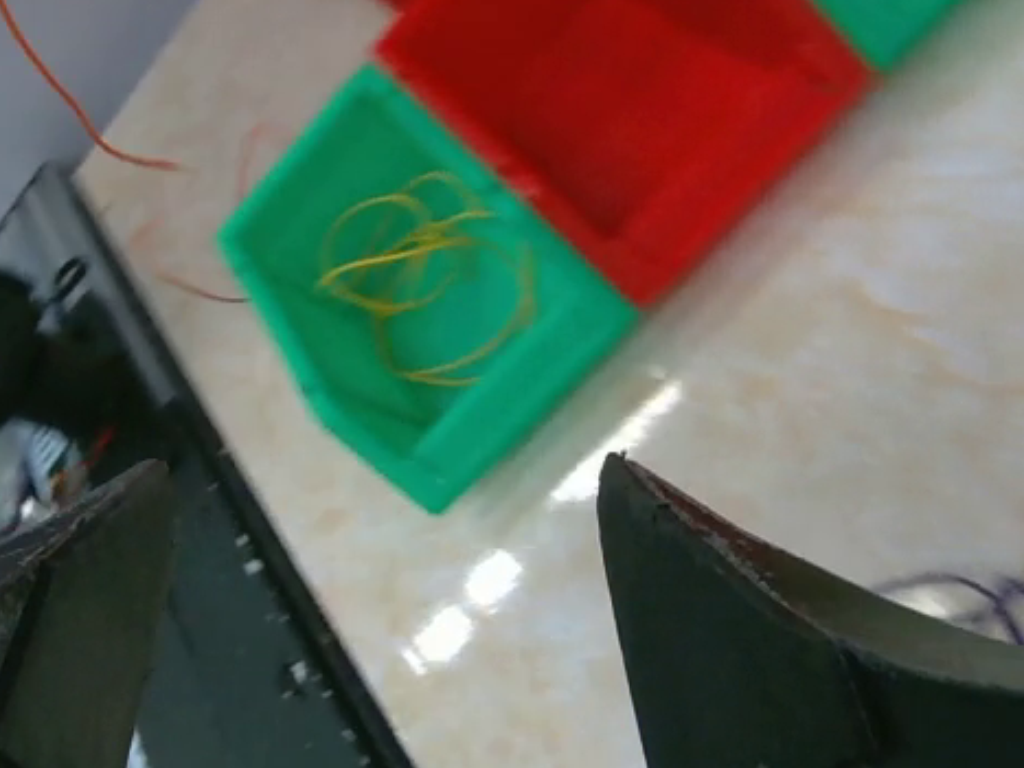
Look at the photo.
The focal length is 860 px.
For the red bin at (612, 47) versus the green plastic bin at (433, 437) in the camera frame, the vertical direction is up.
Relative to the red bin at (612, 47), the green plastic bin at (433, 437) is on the left in the image.
